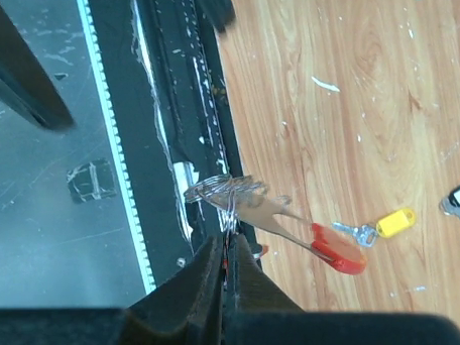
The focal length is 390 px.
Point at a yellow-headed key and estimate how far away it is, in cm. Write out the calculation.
Position in the image: (400, 220)
Opposite edges: (377, 232), (415, 213)
Apparent span = sqrt((415 - 377)**2 + (232 - 213)**2) = 42 px
Physical span ~ 4.9 cm
Depth = focal length * physical span / apparent span = 390 * 4.9 / 42 = 45.5 cm
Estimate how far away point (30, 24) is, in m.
0.45
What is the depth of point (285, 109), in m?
0.45
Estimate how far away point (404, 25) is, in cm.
42.7
